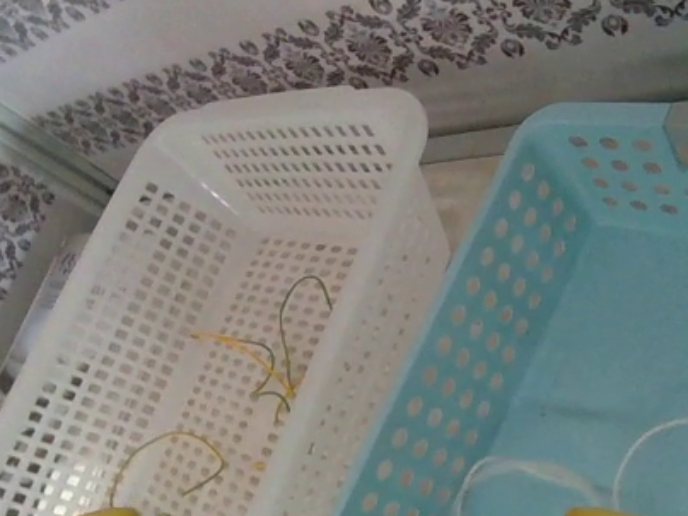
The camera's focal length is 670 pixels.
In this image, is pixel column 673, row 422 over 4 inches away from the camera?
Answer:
yep
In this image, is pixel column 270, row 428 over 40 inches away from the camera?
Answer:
nope
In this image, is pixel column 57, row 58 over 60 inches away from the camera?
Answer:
nope
